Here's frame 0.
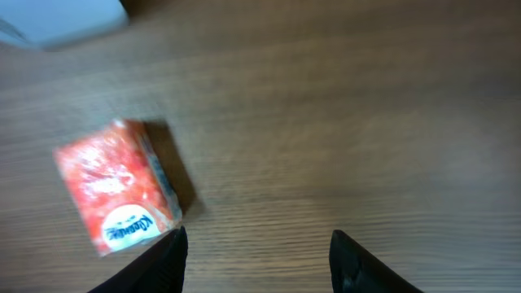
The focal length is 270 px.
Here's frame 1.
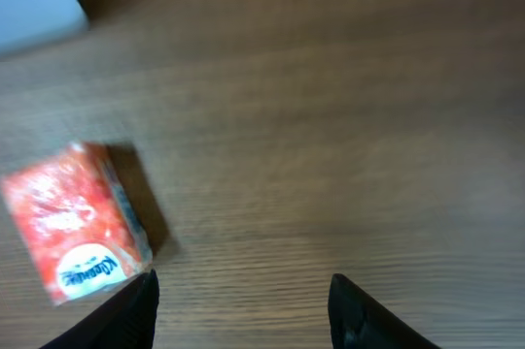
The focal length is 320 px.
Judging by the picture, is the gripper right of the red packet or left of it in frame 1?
Right

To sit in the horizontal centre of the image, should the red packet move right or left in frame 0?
Right

